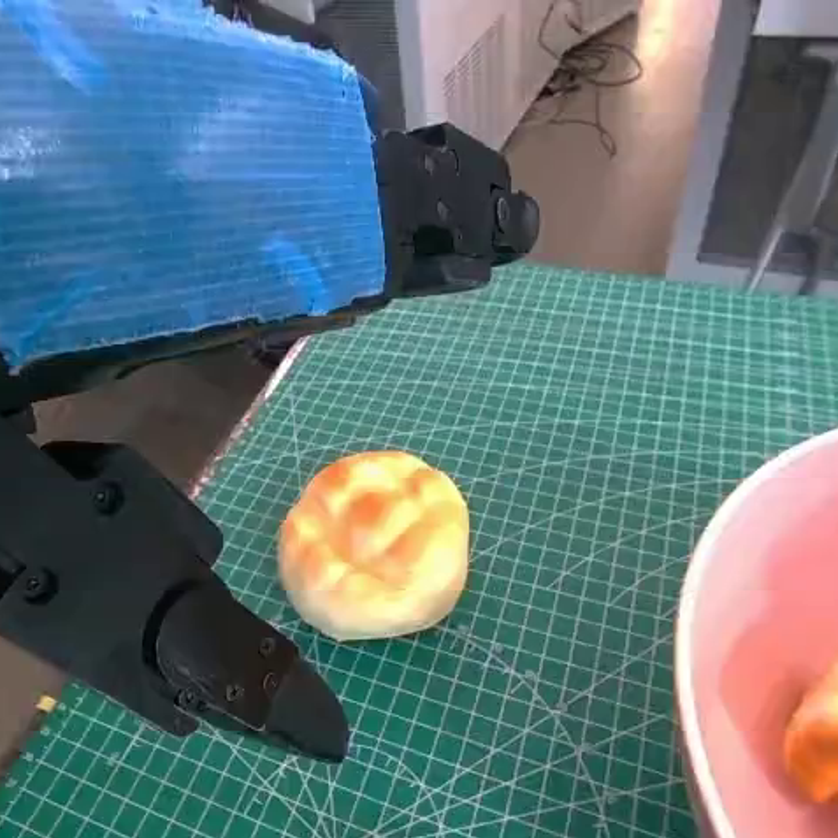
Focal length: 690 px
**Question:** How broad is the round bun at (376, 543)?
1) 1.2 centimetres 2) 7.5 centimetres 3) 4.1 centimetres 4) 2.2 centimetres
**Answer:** 2)

